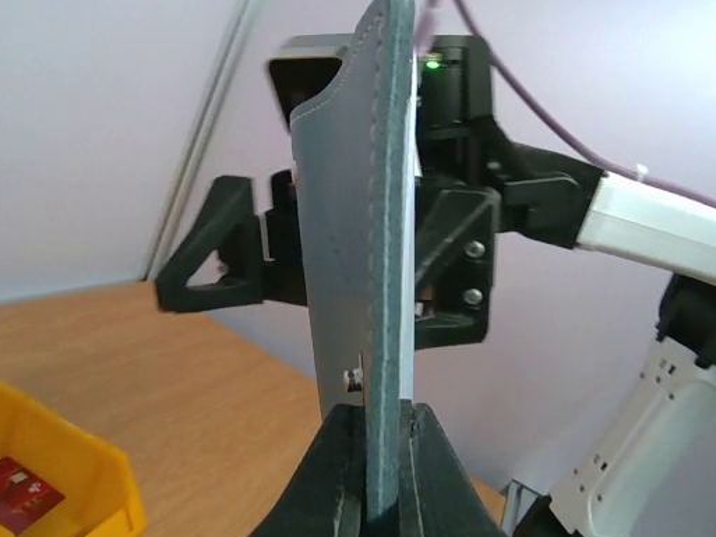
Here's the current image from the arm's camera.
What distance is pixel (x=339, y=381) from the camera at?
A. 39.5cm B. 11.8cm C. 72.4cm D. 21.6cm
B
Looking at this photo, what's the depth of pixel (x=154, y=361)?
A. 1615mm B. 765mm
B
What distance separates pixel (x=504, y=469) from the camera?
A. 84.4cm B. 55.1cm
A
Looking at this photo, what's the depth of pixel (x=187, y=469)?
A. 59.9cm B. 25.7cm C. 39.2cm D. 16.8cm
A
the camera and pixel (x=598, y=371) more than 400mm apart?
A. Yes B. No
A
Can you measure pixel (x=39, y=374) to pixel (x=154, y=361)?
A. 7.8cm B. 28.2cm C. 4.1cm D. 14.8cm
D
